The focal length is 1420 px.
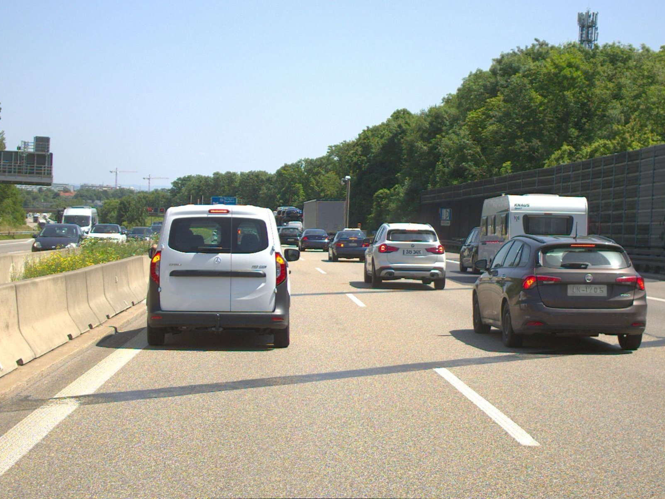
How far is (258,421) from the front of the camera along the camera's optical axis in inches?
440

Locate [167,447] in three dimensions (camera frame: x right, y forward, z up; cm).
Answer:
(-115, 990, -137)

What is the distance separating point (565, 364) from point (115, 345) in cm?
552

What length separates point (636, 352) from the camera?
719 inches

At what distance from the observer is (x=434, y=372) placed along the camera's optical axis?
15229 millimetres

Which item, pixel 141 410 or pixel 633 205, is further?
pixel 633 205

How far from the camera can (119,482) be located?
852 cm

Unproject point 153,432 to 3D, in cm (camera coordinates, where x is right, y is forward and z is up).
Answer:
(-133, 1054, -134)

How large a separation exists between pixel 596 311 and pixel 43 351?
21.7ft

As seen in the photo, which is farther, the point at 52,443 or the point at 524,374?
the point at 524,374

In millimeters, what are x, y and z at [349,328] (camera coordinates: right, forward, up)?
(258, 21845, -1200)

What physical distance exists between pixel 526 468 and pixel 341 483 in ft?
4.56

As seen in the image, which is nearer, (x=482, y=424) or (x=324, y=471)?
(x=324, y=471)

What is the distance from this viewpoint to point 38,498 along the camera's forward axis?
788cm

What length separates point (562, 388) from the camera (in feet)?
45.4

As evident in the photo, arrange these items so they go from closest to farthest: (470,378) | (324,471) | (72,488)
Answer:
(72,488) < (324,471) < (470,378)

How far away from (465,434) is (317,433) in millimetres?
1096

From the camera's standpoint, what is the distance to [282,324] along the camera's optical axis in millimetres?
16259

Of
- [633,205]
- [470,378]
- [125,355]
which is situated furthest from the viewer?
[633,205]

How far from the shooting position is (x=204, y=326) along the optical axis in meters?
16.7

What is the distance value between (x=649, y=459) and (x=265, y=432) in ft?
9.07

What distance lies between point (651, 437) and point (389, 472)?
2589 millimetres

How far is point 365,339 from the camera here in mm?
19634
